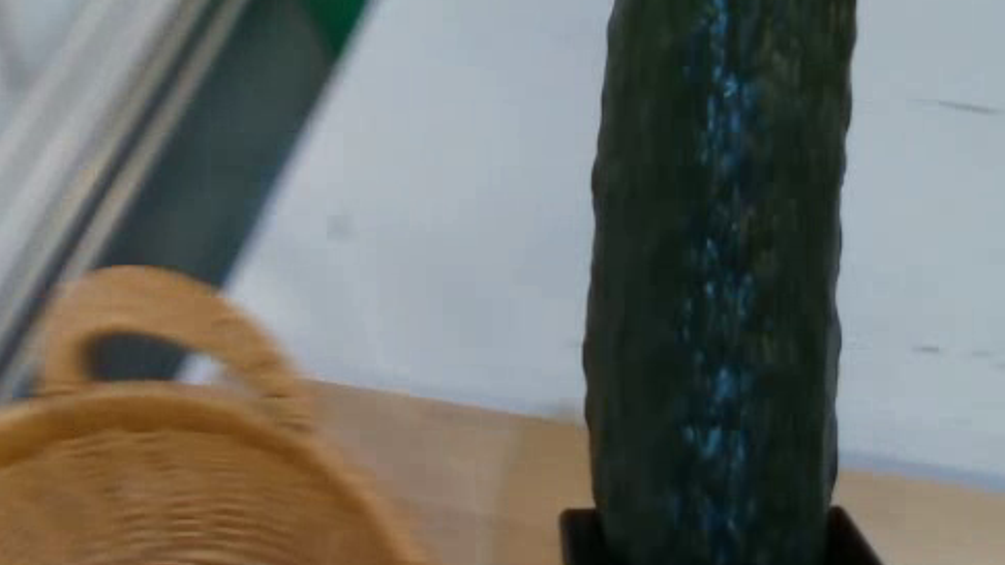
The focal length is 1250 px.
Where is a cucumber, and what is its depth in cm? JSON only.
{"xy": [712, 321], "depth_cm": 15.2}
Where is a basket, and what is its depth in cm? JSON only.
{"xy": [156, 561], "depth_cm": 50.5}
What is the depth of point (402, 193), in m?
0.597
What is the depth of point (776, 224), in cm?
15.0
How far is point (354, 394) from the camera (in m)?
0.537
